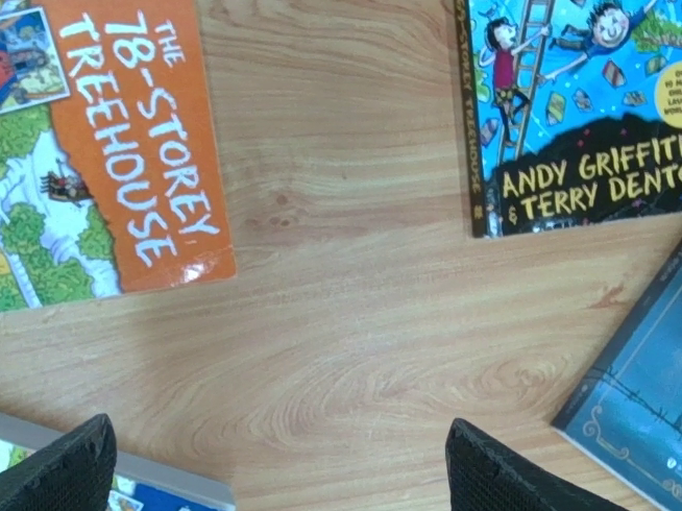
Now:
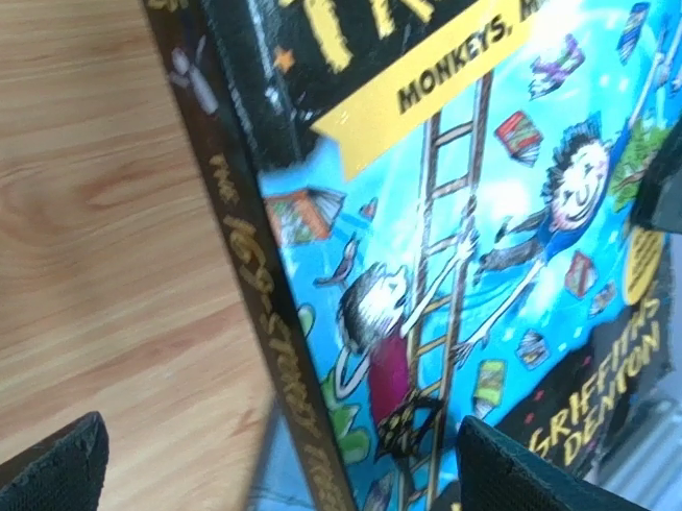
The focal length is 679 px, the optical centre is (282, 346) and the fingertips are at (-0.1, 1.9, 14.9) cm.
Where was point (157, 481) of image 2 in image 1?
[498, 324]
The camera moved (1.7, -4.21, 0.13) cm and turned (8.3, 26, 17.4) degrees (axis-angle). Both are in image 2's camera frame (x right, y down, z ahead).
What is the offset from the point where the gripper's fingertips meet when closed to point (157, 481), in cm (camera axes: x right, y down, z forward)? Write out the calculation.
Same point in image 1: (498, 324)
Lens distortion: small
Without the rotation = (498, 324) rotated by (-8.3, -26, -17.4) degrees = (186, 407)
Shift in y = 407 - 481 = -74 px
Pixels from centre = 407 - 346 = 61 px
Depth = (focal length * move down - pixels from centre * move ahead) / shift = (679 * (-4.21) - 61 * 0.13) / (-74) = (-2858.59 - 7.93) / (-74) = -2866.52 / (-74) = 38.7 cm
Right of the camera = (x - centre x) * depth / focal length = (157 - 282) * 38.7 / 679 = -7.1 cm
Down from the camera = (y - centre y) * depth / focal length = (481 - 346) * 38.7 / 679 = 7.7 cm
Offset = (right, down, depth) - fingertips = (-7.1, 7.7, 38.7) - (-0.1, 1.9, 14.9) = (-7.0, 5.8, 23.8) cm
Would closing now pinch that exact spot? no
